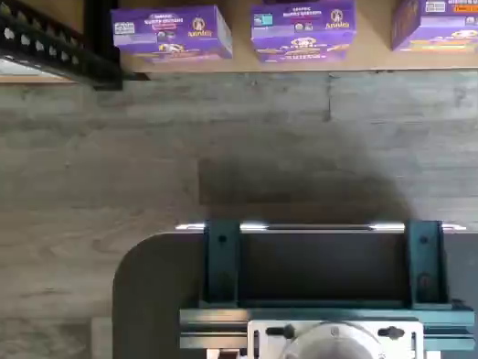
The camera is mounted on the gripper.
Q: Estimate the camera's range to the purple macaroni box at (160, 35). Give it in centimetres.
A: 73 centimeters
